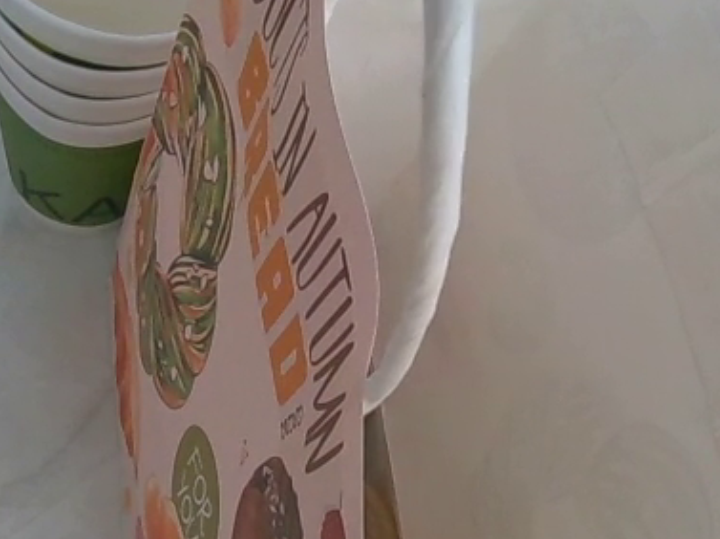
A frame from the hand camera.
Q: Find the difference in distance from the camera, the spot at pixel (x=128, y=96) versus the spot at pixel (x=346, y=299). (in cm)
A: Looks like 16.5 cm.
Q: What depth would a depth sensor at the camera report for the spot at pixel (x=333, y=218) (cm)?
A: Roughly 10.9 cm.
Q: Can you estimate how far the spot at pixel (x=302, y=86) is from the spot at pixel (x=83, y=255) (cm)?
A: They're about 28.0 cm apart.
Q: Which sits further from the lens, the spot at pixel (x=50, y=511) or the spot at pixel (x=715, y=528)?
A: It's the spot at pixel (x=50, y=511).
